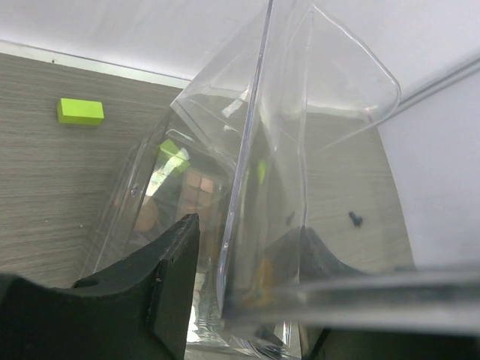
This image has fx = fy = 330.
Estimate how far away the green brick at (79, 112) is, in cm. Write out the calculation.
Actual size ≈ 3.1 cm
Opposite edges: (79, 123), (81, 99)
Apparent size = √((81 − 79)² + (123 − 99)²) = 24 px
Distance = focal length × actual size ÷ apparent size = 330 × 3.1 ÷ 24 = 42.6 cm
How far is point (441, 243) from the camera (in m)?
0.85
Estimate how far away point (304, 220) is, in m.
0.65
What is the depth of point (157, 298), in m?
0.08
